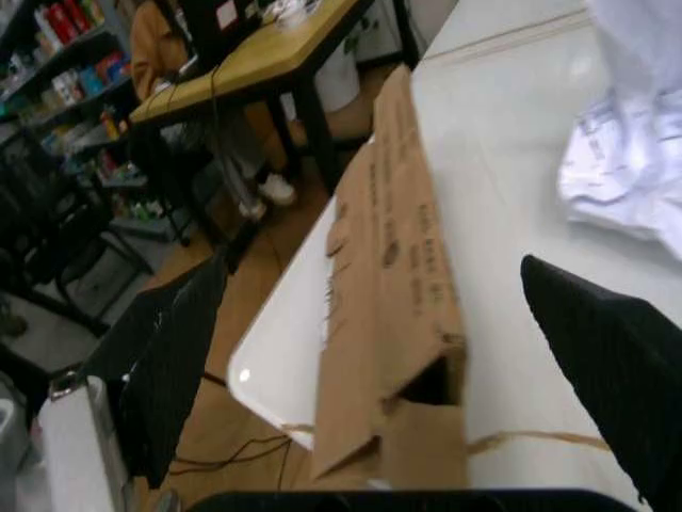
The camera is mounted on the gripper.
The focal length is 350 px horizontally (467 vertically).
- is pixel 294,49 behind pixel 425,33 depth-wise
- nope
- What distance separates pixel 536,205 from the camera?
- 24 centimetres
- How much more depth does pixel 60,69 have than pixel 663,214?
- 203 centimetres
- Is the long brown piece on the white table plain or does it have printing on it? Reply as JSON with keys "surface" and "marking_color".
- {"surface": "printed", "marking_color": "dark"}
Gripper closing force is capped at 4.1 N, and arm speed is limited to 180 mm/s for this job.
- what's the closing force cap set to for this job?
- 4.1 N
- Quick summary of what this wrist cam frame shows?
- A tilted view between two black gripper fingers of a flattened brown cardboard piece on a white table, with crumpled white material to the right and a person sitting by a wooden-topped desk and stocked shelves behind.
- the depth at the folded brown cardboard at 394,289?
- 15 centimetres
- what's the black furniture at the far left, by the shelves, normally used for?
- sitting on
